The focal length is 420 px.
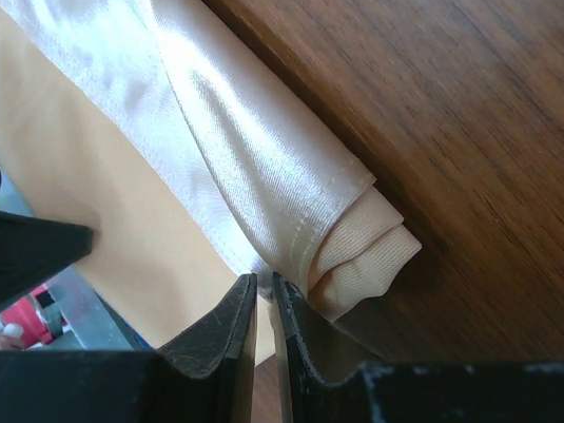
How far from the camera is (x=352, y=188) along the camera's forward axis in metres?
0.096

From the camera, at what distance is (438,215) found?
95mm

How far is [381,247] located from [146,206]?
12.0cm

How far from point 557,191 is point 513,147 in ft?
0.035

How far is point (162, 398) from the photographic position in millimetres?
40

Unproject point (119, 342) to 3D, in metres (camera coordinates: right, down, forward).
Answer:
(-0.182, 0.146, 0.450)

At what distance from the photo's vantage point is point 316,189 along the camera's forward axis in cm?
9.9

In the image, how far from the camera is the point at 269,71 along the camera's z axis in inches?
4.21

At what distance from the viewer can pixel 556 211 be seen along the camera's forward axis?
7.6 centimetres

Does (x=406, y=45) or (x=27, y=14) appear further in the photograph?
(x=27, y=14)

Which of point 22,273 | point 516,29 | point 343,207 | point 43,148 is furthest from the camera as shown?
point 43,148

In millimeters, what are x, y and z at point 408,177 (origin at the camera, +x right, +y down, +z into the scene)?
(29, -8, 96)

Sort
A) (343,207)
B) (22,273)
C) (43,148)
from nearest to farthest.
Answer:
(343,207), (22,273), (43,148)

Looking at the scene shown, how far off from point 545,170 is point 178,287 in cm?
15.3

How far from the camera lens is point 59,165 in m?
0.205

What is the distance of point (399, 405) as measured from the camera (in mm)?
31

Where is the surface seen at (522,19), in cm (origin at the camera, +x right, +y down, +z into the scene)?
(3.8, -3.0, 6.8)

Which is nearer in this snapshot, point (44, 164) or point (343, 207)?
point (343, 207)

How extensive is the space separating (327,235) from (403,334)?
0.043 metres

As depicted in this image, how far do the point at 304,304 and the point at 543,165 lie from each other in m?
0.063

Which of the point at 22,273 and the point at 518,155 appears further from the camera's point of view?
the point at 22,273

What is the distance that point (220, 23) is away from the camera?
0.109m

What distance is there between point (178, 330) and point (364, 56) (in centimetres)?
15.4
